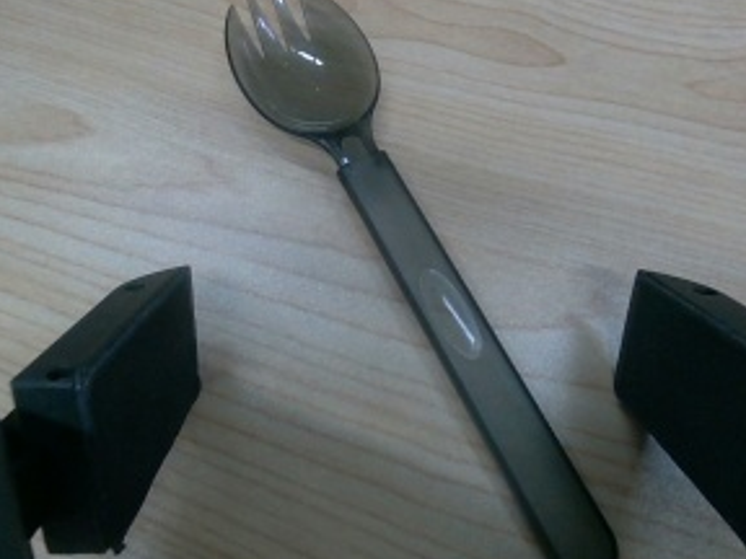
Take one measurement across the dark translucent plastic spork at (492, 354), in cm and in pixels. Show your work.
Actual size ~ 12.4 cm
Endpoints: (277, 24), (616, 542)
Apparent size = sqrt((616 - 277)**2 + (542 - 24)**2) = 619 px
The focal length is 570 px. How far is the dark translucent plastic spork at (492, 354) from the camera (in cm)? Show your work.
Depth = focal length * actual size / apparent size = 570 * 12.4 / 619 = 11.4 cm
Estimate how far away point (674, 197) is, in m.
0.118
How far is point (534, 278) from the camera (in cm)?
11.1
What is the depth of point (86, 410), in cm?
6.0
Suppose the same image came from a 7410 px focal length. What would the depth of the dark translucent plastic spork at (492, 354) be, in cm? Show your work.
Depth = focal length * actual size / apparent size = 7410 * 12.4 / 619 = 148.4 cm
